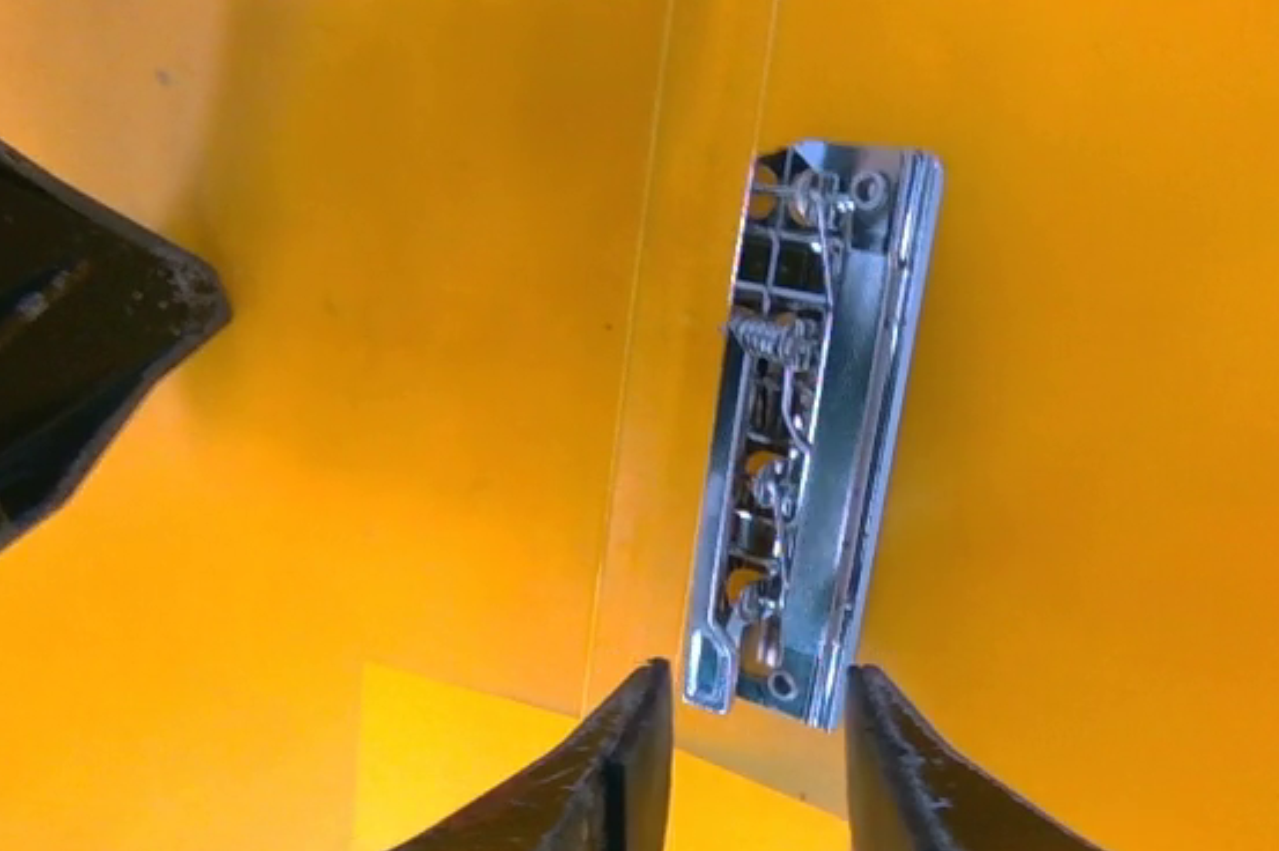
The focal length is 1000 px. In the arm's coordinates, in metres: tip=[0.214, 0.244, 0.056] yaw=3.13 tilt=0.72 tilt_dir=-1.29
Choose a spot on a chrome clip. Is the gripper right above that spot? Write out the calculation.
Chrome clip: pixel (812, 428)
Going straight down, the gripper lands at: (804, 636)
Gap right in the image ≈ 0.002 m
Gap up in the image ≈ 0.036 m
Image right, in the arm's axes = (cos(yaw), sin(yaw)) = (cos(3.13), sin(3.13)) = (-1.000, 0.012)
Image up, in the arm's axes = (-sin(yaw), cos(yaw)) = (-0.012, -1.000)
Move = gap right · image right + gap up · image up = 0.002 · (-1.000, 0.012) + 0.036 · (-0.012, -1.000) = (-0.002, -0.036) m
Goal = tip + move = (0.214, 0.244) + (-0.002, -0.036) = (0.212, 0.208) m
Distance to move = √((-0.002)² + (-0.036)²) = 0.036 m
Lined up (within 0.02 m)? 0.036 ≥ 0.02, so no
